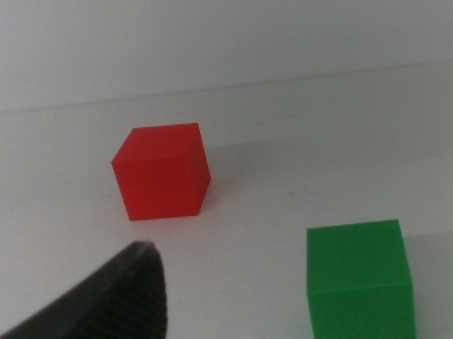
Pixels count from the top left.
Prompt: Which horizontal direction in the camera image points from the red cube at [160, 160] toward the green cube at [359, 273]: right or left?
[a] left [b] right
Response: [b]

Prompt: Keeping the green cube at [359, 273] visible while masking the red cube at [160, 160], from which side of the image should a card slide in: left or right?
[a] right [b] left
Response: [b]

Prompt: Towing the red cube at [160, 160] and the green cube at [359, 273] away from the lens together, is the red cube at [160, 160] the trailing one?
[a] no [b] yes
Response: [a]

